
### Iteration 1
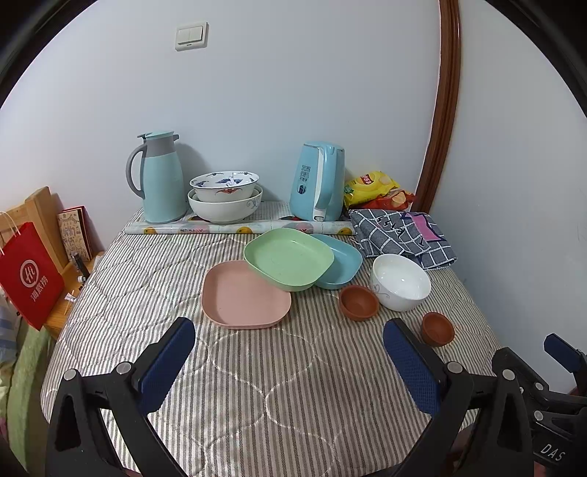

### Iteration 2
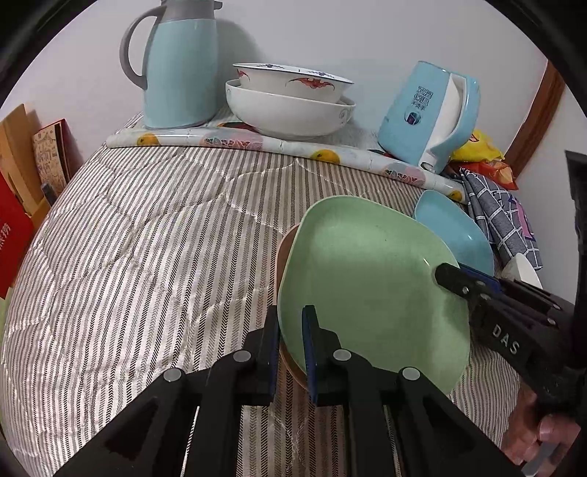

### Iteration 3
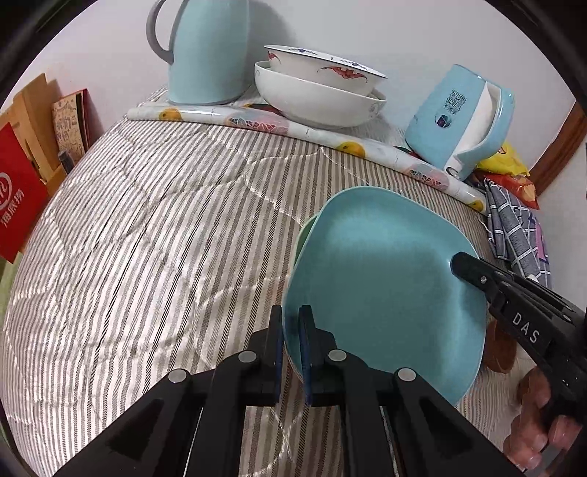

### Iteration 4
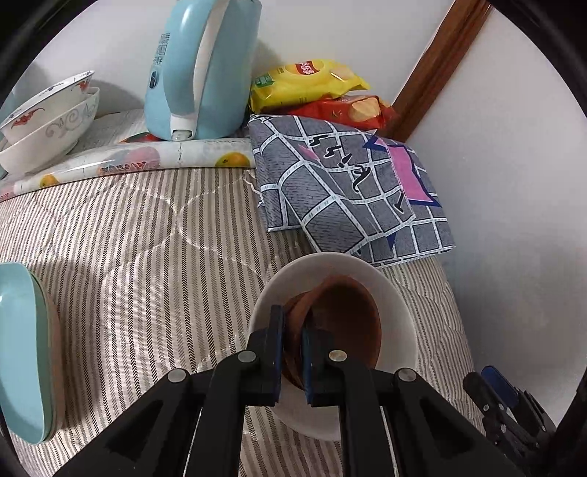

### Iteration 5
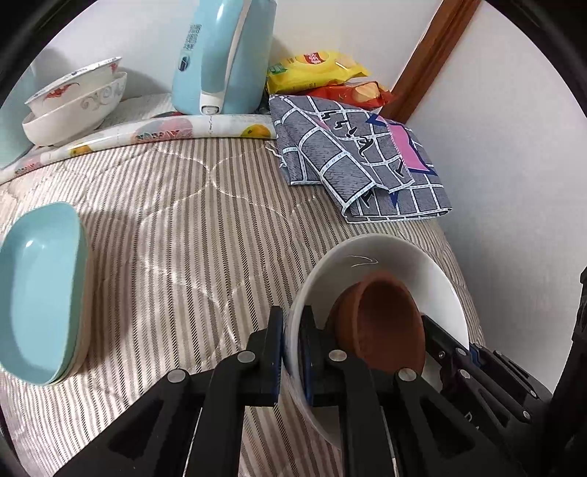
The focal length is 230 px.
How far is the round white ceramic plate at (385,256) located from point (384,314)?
3.6 centimetres.

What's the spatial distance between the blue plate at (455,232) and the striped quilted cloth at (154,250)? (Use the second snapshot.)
36.9 centimetres.

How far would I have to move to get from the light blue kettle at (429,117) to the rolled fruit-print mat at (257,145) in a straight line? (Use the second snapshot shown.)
27.4 centimetres.

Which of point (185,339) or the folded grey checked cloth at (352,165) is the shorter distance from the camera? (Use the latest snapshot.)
Point (185,339).

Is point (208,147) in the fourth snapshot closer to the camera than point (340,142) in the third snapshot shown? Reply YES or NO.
YES.

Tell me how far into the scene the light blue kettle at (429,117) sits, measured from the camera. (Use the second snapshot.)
25.8 centimetres.

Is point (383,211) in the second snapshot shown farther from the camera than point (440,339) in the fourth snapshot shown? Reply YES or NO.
NO.

